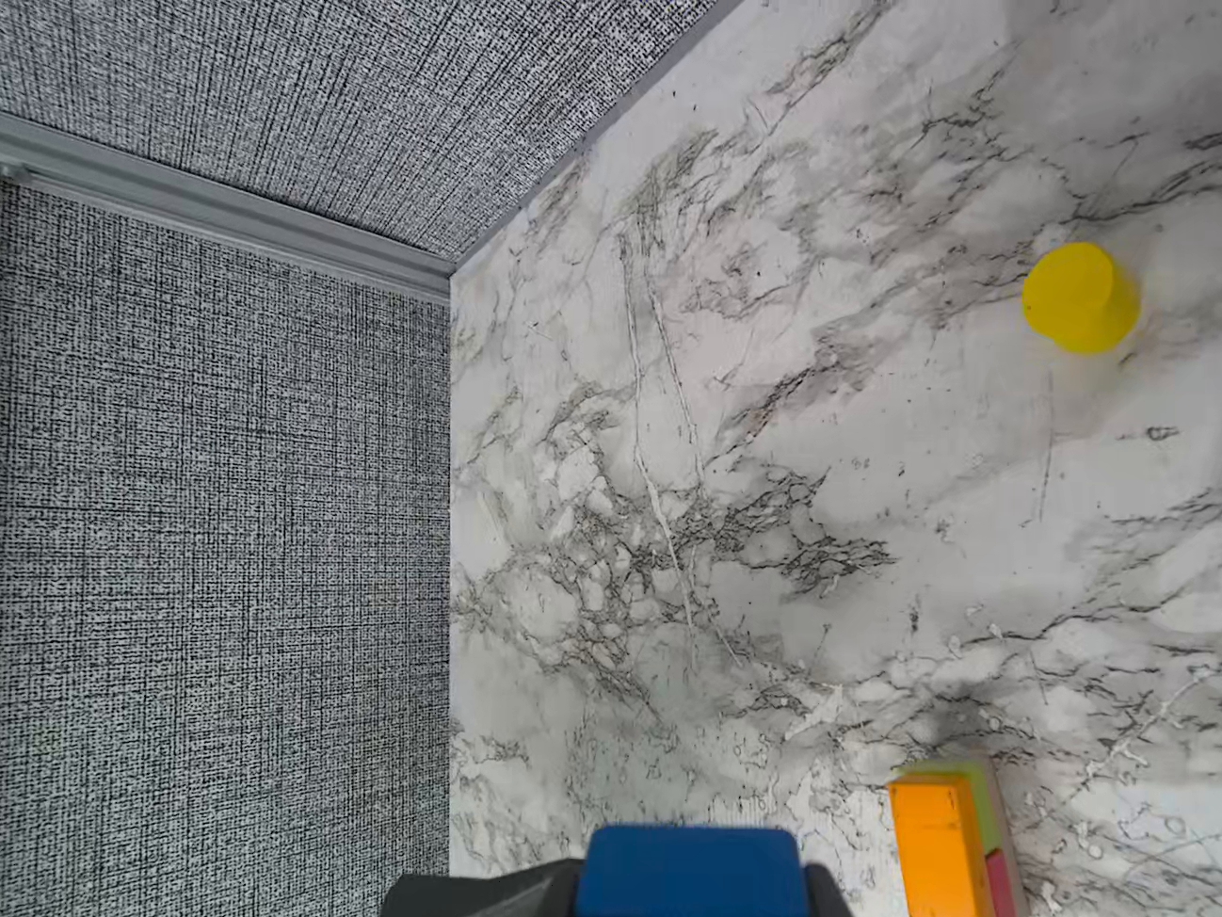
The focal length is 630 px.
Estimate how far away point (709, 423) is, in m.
0.394
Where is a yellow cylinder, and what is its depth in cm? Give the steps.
Position in the image: (1082, 294)
Endpoints: (1039, 260), (1121, 342)
Apparent size = √((1121 − 1039)² + (342 − 260)²) = 116 px
True size ≈ 4.1 cm
Distance = focal length × true size ÷ apparent size = 630 × 4.1 ÷ 116 = 22.3 cm
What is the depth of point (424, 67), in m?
0.493
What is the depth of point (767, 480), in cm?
35.7
